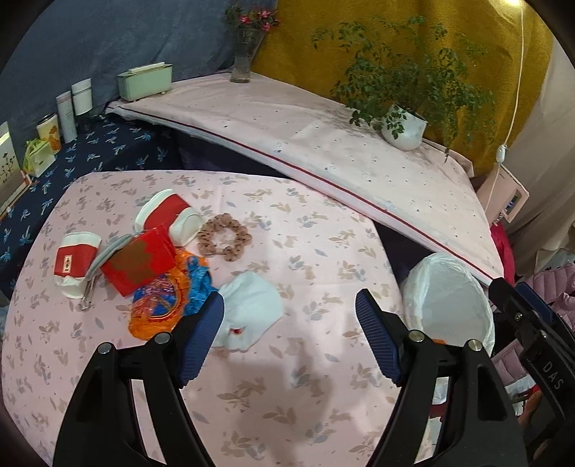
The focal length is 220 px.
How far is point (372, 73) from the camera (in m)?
0.499
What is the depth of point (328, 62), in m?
0.761
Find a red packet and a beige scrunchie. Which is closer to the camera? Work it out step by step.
Red packet: at (148, 257), depth ≈ 20.6 cm
Beige scrunchie: at (222, 221), depth ≈ 30.9 cm
Comparison: 20.6 < 30.9
Closer: red packet
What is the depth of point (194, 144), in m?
0.649
